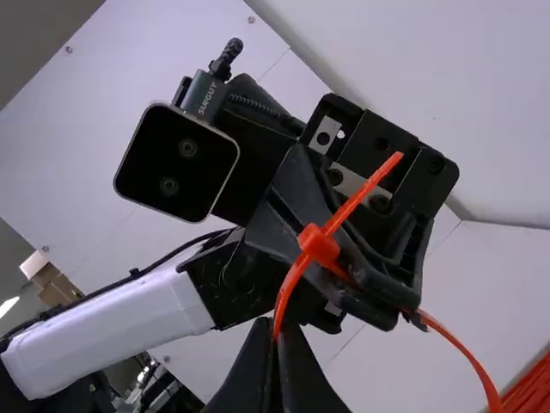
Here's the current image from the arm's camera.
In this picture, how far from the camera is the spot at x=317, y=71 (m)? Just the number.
0.867
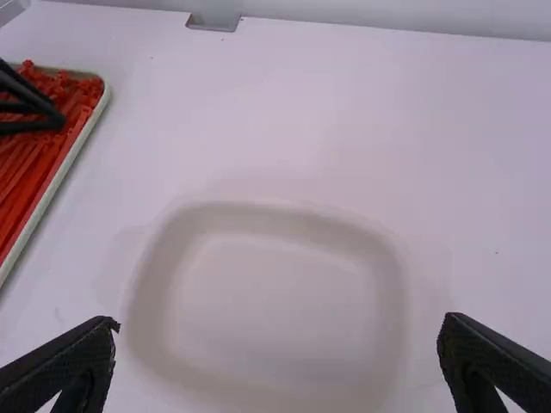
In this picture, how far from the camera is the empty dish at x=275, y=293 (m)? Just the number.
0.260
